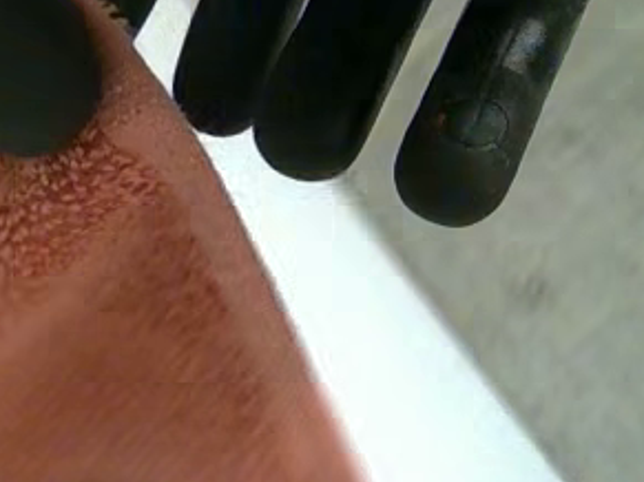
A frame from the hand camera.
How far would I have to move to get from pixel column 244, row 166 to pixel column 430, row 321 in a straight line (cm)?
Answer:
About 19.9cm
Compute the depth of pixel column 634, row 465 in camera coordinates. Answer in cm.
Answer:
About 68.4cm
I'm wondering how far pixel column 567, row 266 is from pixel column 556, row 323. Answer in cm.
Answer:
About 4.5cm
